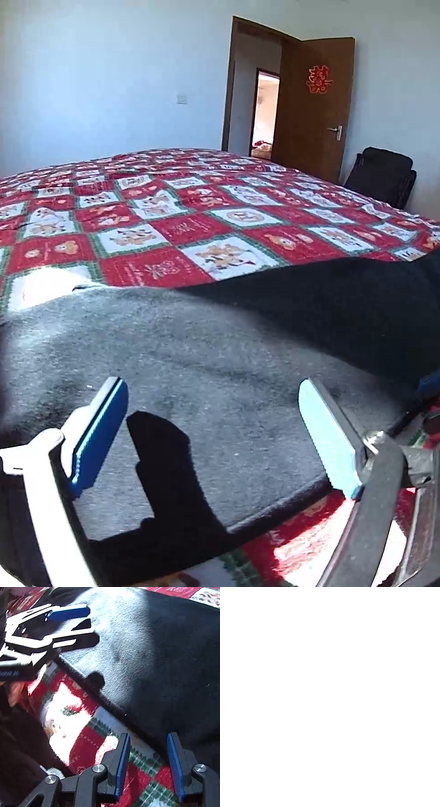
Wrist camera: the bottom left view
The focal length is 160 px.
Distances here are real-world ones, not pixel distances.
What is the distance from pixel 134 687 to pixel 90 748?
0.229ft

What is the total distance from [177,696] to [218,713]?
3.4cm

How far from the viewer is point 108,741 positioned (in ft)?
0.46

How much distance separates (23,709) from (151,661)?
0.626ft

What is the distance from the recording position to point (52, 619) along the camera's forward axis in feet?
0.63

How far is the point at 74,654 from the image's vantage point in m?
0.18

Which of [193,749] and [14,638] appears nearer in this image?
[193,749]

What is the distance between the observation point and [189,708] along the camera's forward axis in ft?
0.34

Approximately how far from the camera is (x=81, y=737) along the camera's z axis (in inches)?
6.05

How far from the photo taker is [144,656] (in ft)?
0.46

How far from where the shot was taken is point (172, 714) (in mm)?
110

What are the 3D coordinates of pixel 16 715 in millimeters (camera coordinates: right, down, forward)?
(-146, 27, 215)

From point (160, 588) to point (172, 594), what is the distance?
0.108 feet

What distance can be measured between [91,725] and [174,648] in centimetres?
10.4

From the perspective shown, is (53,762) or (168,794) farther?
(53,762)

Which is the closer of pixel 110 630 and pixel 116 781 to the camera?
pixel 116 781

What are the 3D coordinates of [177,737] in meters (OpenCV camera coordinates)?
(0.044, 0.027, 0.098)

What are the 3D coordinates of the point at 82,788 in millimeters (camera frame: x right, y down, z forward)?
(-15, 42, 67)

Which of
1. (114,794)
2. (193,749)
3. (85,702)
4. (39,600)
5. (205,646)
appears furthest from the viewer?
(39,600)

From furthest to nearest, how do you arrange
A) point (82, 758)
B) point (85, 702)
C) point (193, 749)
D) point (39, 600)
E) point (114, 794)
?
point (39, 600) → point (85, 702) → point (82, 758) → point (193, 749) → point (114, 794)

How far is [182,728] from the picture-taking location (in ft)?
0.34

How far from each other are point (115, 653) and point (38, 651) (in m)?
0.08

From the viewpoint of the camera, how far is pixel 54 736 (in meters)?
0.17
